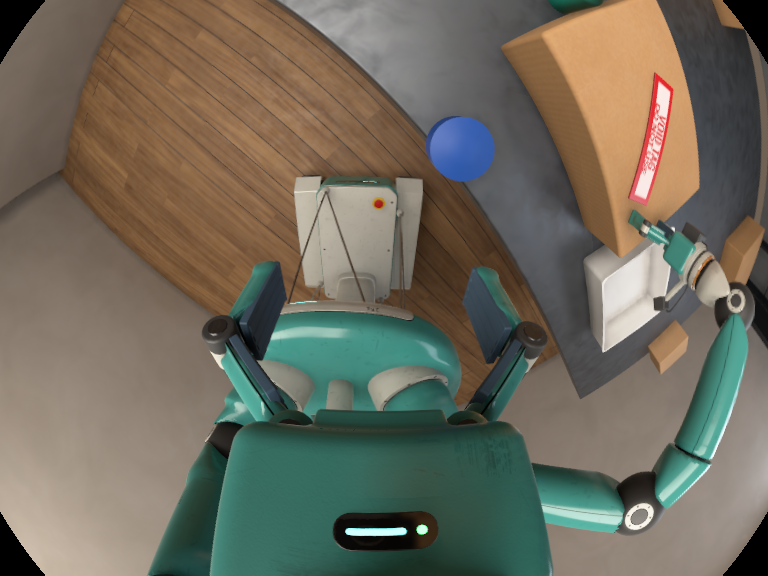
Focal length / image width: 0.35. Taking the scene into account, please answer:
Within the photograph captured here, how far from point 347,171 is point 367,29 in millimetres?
830

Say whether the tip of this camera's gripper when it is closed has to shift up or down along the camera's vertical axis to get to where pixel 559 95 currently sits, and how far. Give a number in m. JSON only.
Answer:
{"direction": "up", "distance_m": 0.252}

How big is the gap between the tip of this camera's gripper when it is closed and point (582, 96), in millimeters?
344

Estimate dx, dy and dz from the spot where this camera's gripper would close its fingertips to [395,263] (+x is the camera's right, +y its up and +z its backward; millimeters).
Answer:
(55, 105, -1043)

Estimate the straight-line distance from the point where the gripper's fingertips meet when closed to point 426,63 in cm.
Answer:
36.2

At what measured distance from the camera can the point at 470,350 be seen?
184.0 centimetres

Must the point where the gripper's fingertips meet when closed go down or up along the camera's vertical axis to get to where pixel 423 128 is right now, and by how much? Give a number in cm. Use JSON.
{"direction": "up", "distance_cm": 23.9}

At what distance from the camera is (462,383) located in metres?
2.128

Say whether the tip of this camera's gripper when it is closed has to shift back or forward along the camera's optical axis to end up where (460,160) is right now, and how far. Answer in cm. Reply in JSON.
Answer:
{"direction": "forward", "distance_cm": 20.9}

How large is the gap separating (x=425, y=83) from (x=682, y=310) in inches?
56.60

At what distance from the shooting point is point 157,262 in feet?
4.181

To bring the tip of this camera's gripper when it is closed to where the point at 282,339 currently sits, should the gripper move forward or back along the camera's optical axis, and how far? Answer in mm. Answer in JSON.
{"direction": "forward", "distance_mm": 303}

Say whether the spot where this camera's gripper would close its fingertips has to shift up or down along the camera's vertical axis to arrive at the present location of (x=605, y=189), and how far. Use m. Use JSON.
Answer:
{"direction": "up", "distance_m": 0.144}

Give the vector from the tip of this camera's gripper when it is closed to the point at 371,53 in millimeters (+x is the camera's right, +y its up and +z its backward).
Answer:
(-14, 331, -142)

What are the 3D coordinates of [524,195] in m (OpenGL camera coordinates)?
(0.255, 0.168, -0.420)

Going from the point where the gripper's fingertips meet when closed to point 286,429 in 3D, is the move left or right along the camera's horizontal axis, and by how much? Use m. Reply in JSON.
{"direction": "left", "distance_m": 0.018}

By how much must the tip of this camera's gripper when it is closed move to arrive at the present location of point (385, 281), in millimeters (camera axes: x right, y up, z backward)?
(11, 25, -1022)

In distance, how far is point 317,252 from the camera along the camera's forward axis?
44.48 inches

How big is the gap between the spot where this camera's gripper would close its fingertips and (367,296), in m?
0.885

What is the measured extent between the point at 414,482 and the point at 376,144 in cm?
114.0
